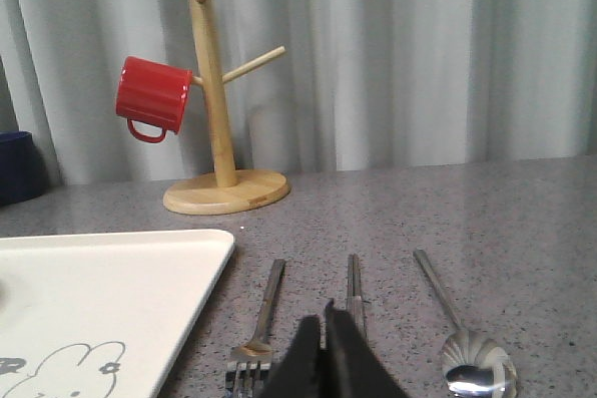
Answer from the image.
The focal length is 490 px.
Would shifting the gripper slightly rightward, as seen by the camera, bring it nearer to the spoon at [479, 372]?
yes
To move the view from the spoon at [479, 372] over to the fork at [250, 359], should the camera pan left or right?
left
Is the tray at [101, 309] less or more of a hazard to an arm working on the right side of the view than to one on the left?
less
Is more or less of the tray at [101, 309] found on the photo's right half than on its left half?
less
